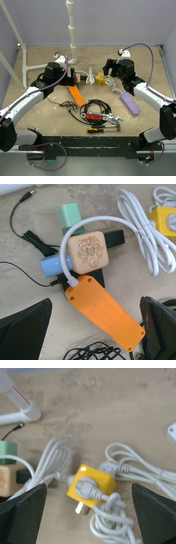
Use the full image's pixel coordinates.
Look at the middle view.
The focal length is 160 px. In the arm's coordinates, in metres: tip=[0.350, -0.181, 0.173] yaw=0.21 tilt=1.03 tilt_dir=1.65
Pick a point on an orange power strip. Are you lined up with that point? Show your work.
Orange power strip: pixel (104, 312)
Where the gripper would land if lowered straight down: (87, 300)
Offset right in the picture: about 0.029 m
Offset up in the picture: about -0.018 m
Picture right, in the arm's axes = (cos(yaw), sin(yaw)) = (cos(0.21), sin(0.21)) = (0.978, 0.208)
Picture up, in the arm's axes = (-sin(yaw), cos(yaw)) = (-0.208, 0.978)
Move = offset right * picture right + offset up * picture up = 0.029 * (0.978, 0.208) + (-0.018) * (-0.208, 0.978) = (0.032, -0.012) m
New position = tip + move = (0.350, -0.181) + (0.032, -0.012) = (0.382, -0.193) m
Length of the move = sqrt(0.032^2 + (-0.012)^2) = 0.034 m
Lined up (within 0.02 m)? 0.034 >= 0.02, so no
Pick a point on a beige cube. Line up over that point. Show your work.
Beige cube: pixel (88, 251)
Where the gripper would land if lowered straight down: (87, 300)
Offset right in the picture: about -0.001 m
Offset up in the picture: about 0.071 m
Picture right, in the arm's axes = (cos(yaw), sin(yaw)) = (cos(0.21), sin(0.21)) = (0.978, 0.208)
Picture up, in the arm's axes = (-sin(yaw), cos(yaw)) = (-0.208, 0.978)
Move = offset right * picture right + offset up * picture up = -0.001 * (0.978, 0.208) + 0.071 * (-0.208, 0.978) = (-0.016, 0.069) m
New position = tip + move = (0.350, -0.181) + (-0.016, 0.069) = (0.334, -0.112) m
Length of the move = sqrt((-0.016)^2 + 0.069^2) = 0.071 m
Lined up before the move (within 0.02 m)? 0.071 >= 0.02, so no
